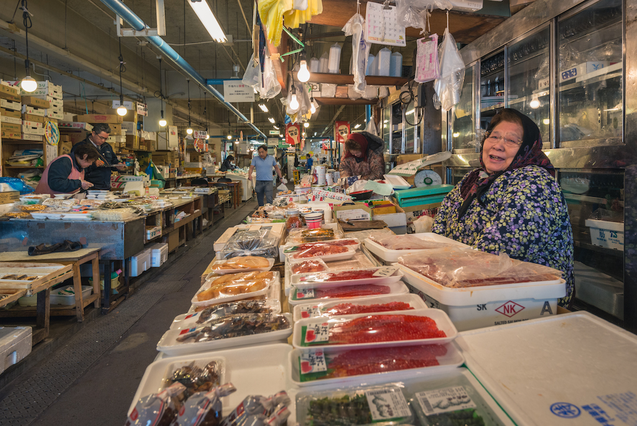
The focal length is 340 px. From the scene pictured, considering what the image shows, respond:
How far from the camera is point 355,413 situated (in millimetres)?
768

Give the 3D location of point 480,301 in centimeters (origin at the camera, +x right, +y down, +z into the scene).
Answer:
(55, 30, 116)

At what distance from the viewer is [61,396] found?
7.77 ft

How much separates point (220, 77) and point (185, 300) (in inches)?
476

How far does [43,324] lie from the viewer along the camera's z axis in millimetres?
2932

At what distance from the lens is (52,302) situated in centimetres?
344

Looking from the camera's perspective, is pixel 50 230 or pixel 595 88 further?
pixel 50 230

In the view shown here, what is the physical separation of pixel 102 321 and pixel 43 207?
5.32 feet

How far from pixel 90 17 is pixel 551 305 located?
11577 mm

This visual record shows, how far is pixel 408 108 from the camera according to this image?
21.0ft

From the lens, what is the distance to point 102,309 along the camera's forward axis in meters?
3.76

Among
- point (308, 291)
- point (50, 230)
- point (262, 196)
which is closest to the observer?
point (308, 291)

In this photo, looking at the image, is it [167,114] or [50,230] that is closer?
[50,230]

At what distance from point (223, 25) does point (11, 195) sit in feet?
22.9

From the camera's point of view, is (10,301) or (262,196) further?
(262,196)

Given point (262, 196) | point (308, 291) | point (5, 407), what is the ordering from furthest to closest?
point (262, 196) → point (5, 407) → point (308, 291)

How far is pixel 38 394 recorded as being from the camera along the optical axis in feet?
7.80

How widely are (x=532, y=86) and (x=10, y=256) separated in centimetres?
536

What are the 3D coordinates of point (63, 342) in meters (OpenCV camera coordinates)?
(-2.27, 1.15, 3.06)

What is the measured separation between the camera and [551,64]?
9.62ft

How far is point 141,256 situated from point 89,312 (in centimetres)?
113

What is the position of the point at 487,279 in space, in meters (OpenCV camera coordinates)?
(0.61, 0.24, 1.24)

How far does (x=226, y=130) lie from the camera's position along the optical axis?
30.2 m
